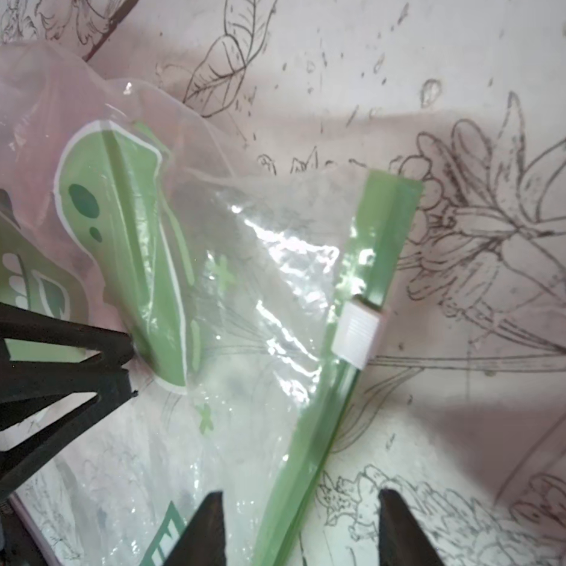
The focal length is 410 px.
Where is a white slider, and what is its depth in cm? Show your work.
Location: (357, 335)
Edge pixels: (343, 360), (369, 306)
Apparent size = √((369 - 343)² + (360 - 306)²) = 60 px
True size ≈ 1.5 cm
Distance = focal length × true size / apparent size = 410 × 1.5 / 60 = 10.2 cm
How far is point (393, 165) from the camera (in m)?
0.12
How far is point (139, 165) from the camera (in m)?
0.15
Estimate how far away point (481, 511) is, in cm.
10.5
